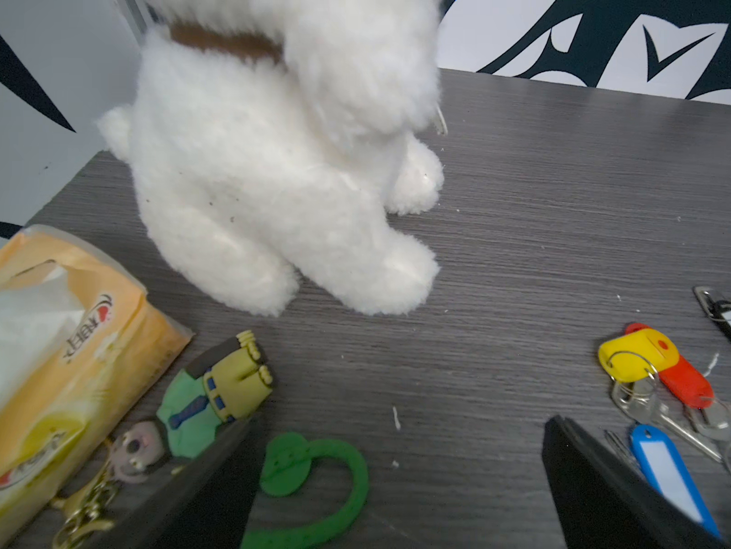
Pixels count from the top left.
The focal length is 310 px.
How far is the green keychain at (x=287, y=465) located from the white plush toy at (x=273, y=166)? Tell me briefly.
Somewhere around 11.4 cm.
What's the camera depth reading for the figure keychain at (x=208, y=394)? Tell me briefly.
Estimated at 13.8 cm.
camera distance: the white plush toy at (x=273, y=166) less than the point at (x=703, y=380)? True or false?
true
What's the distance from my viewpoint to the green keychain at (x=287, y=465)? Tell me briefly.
Its depth is about 13.5 cm.
